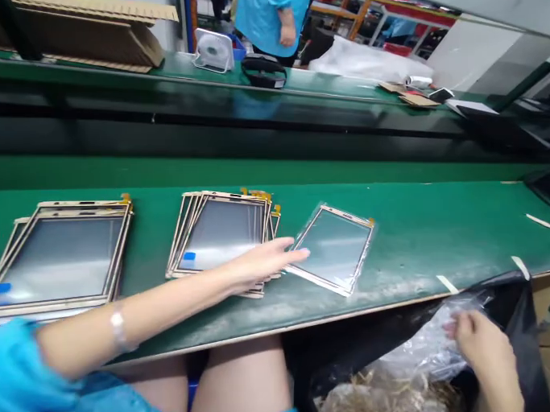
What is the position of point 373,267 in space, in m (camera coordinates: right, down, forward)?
(0.176, 0.144, 0.458)

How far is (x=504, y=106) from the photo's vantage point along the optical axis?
4.353 ft

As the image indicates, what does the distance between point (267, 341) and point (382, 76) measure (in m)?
1.84

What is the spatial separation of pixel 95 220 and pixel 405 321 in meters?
0.58

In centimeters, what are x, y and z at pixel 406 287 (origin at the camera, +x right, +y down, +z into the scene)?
(22.7, 18.3, 44.0)

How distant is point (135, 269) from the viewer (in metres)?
0.39

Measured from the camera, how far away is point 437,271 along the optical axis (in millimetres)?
481

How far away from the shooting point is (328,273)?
36.42 inches

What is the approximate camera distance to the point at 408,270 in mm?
469

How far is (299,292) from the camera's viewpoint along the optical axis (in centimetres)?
40.0

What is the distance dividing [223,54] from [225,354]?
1172 millimetres

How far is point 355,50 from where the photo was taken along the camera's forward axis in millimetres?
1455

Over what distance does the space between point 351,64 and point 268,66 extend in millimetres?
797

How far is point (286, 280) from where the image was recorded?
1.344ft

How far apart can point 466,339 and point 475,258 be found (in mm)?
252

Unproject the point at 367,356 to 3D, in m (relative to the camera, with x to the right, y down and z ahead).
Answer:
(0.165, 0.349, 0.464)

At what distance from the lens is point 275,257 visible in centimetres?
31.1

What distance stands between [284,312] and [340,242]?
74.9cm
